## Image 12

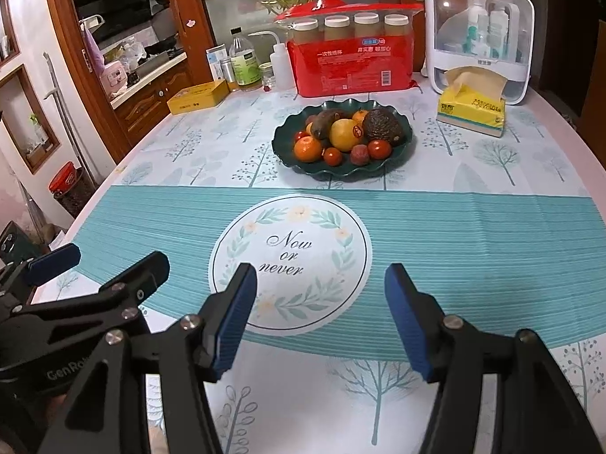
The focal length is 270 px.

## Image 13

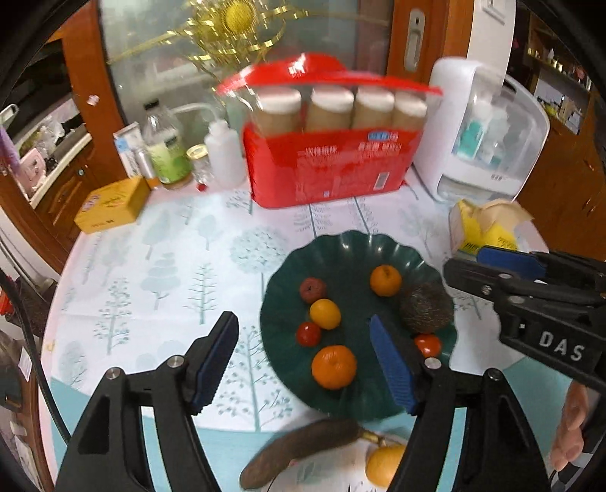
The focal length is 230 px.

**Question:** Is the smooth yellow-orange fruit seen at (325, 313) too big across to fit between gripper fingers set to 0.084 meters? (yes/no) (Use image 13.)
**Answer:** No.

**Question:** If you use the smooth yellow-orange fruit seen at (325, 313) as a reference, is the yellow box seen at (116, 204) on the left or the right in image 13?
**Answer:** Left.

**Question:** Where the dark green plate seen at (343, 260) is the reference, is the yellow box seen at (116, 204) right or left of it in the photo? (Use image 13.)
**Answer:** Left.

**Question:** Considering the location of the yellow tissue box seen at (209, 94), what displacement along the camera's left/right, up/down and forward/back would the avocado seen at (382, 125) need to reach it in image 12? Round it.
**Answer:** 0.41 meters left; 0.18 meters up; 0.28 meters forward.

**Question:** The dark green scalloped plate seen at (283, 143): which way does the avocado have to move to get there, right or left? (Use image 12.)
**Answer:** Left.

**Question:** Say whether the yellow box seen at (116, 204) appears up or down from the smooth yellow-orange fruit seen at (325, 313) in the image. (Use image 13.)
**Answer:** Up.

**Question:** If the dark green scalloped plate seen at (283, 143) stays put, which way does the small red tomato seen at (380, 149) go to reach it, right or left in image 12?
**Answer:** Left.

